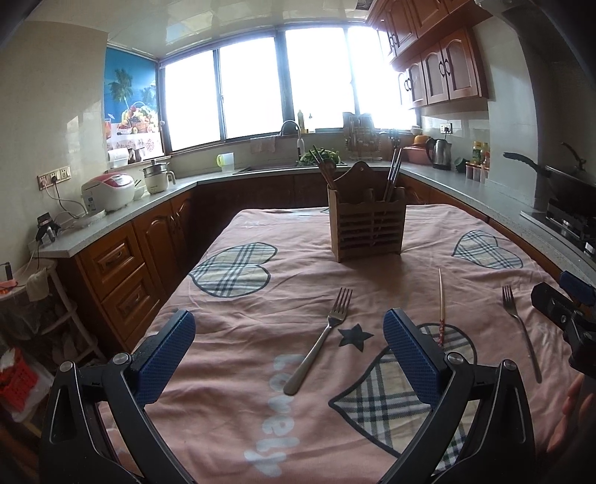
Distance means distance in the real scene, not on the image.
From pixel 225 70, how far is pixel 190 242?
1.77 m

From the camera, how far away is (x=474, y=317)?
23.7 centimetres

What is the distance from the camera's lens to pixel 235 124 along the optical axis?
79.75 inches

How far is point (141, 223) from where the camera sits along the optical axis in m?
0.99

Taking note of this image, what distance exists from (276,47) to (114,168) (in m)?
1.82

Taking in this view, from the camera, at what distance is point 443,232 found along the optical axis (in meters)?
0.50

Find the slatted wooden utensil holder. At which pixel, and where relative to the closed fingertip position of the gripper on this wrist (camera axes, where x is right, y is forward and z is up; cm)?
[367, 232], offset (15.1, 28.5, 5.6)

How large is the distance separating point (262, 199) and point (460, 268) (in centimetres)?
134.5

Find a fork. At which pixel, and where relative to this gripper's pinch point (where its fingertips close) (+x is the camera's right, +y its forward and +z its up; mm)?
(320, 337), offset (42, 136, -80)

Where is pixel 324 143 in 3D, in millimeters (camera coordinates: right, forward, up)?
(320, 1824, 864)

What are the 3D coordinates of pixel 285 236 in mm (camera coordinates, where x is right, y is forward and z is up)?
(-4, 568, 20)

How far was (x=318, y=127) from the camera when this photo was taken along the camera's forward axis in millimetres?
1943

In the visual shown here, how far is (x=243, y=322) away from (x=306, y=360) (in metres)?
0.11

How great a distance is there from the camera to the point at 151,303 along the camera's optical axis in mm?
1030

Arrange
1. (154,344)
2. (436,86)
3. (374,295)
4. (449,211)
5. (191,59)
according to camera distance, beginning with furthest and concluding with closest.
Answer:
(191,59) > (436,86) > (449,211) > (374,295) > (154,344)

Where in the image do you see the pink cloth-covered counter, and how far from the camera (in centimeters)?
[238, 327], 29.2 centimeters

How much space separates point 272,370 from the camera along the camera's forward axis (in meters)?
0.23

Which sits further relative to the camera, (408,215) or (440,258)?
(408,215)

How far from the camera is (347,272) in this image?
0.39 metres

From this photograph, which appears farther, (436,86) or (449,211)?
(436,86)
